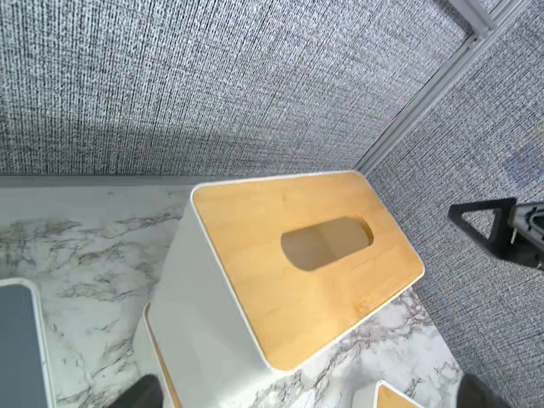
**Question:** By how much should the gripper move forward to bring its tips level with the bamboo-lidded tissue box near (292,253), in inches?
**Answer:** 4.6

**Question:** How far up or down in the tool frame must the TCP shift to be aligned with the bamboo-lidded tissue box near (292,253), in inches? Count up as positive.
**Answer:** -1.1

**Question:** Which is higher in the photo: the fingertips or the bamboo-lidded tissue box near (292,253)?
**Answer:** The bamboo-lidded tissue box near (292,253)

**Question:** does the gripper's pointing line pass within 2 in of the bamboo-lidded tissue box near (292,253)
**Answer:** Yes

